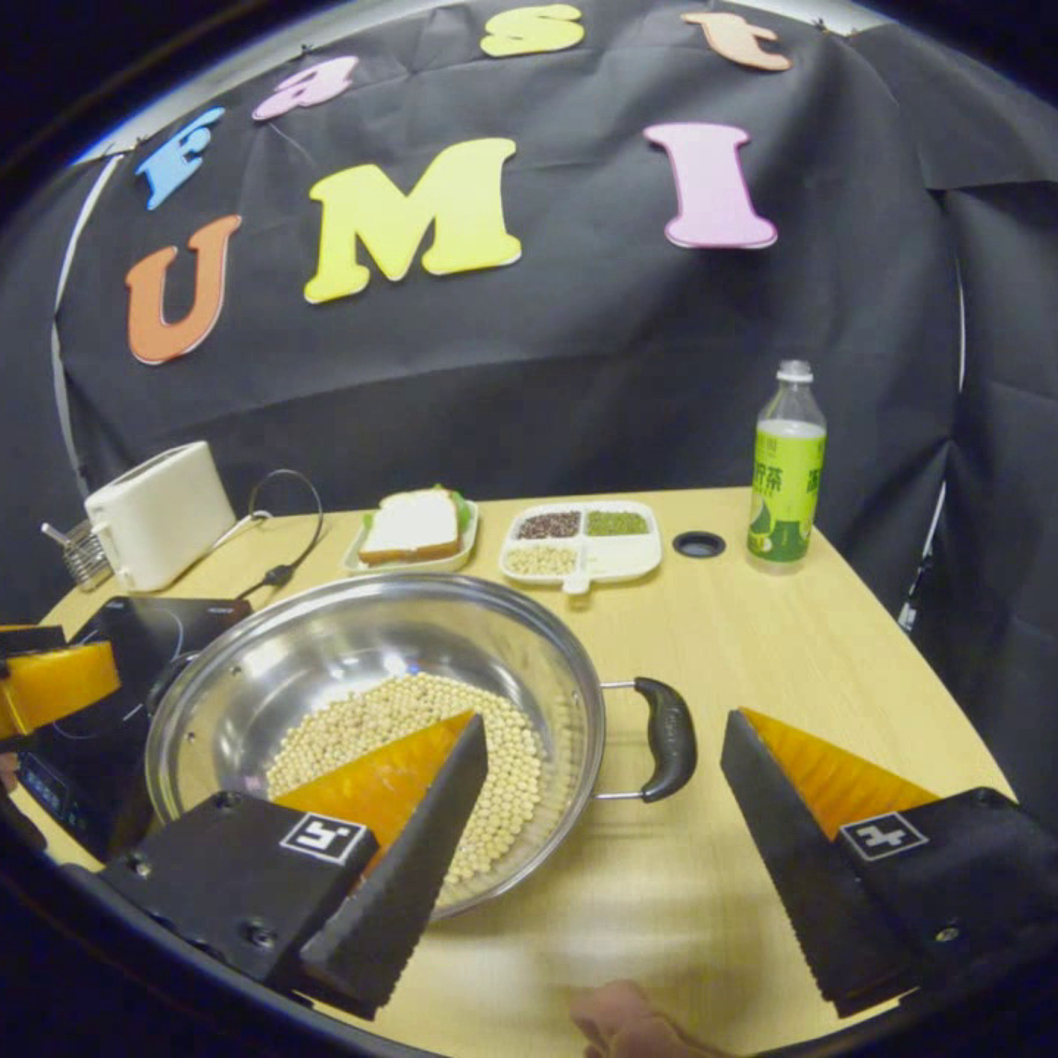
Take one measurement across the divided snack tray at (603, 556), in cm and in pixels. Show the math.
True size ≈ 16.2 cm
Opposite edges: (501, 552), (660, 542)
Apparent size = √((660 − 501)² + (552 − 542)²) = 159 px
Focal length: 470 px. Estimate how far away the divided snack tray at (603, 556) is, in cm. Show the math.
Depth = focal length × true size / apparent size = 470 × 16.2 / 159 = 47.9 cm
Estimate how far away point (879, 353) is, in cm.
61.2
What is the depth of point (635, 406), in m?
0.691
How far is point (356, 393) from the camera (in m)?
0.651
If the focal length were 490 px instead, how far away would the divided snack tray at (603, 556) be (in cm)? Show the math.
Depth = focal length × true size / apparent size = 490 × 16.2 / 159 = 49.9 cm
